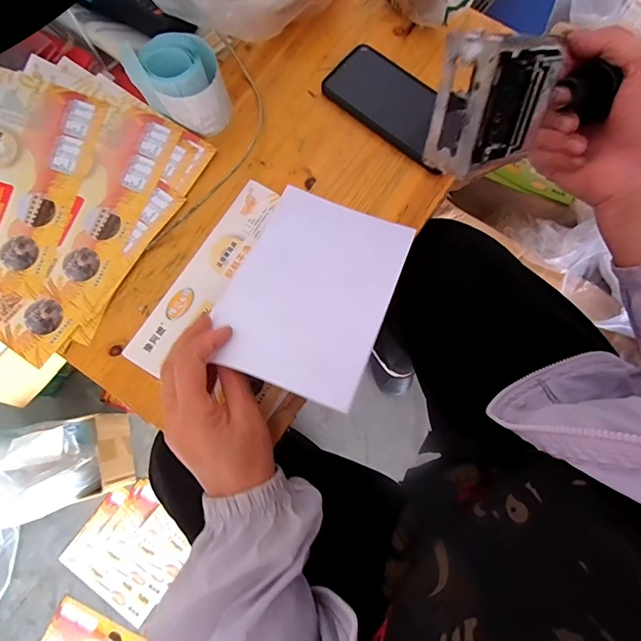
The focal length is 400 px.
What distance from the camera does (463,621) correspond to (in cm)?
20.3

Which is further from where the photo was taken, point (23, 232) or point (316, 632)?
point (23, 232)

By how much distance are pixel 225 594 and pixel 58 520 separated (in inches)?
32.38

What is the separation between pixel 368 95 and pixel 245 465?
1.270 ft

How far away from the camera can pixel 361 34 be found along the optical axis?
0.464 metres

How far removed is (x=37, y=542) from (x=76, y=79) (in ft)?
2.952

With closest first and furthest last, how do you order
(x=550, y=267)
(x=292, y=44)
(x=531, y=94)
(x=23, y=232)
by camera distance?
(x=531, y=94) → (x=23, y=232) → (x=292, y=44) → (x=550, y=267)

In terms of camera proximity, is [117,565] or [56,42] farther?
[117,565]

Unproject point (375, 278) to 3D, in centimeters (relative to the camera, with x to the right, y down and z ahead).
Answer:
(5.0, -3.8, 36.3)

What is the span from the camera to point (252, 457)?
281 millimetres

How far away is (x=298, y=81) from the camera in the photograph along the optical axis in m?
0.445

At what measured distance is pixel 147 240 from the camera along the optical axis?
0.397 m

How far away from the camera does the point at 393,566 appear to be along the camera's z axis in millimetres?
346

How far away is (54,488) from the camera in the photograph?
688 millimetres

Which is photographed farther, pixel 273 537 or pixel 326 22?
pixel 326 22

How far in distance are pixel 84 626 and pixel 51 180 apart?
0.856m

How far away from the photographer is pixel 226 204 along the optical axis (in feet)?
1.339

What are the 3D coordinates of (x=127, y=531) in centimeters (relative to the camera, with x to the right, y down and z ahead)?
(-39.7, 43.3, 82.6)

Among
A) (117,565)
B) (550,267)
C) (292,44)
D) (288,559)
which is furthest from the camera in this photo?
(117,565)

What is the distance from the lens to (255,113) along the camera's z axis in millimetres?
434

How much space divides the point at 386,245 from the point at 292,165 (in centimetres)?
13.4

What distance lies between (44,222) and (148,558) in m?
0.724

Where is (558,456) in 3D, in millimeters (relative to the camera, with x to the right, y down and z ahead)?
(134, 77, 227)
